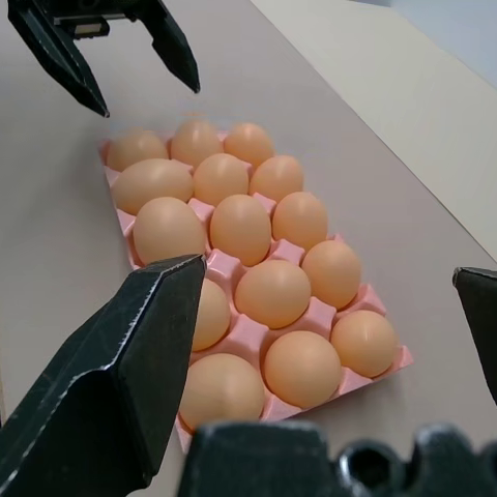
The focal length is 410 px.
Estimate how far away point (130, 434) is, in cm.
6.2
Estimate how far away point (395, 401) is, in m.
0.247
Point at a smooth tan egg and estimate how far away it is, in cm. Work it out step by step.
Location: (272, 294)
Edge pixels: (243, 276), (305, 308)
Apparent size = √((305 - 243)² + (308 - 276)²) = 70 px
Real size ≈ 4.0 cm
Distance from the camera = focal length · real size / apparent size = 410 · 4.0 / 70 = 23.4 cm
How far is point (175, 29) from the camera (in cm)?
30.3
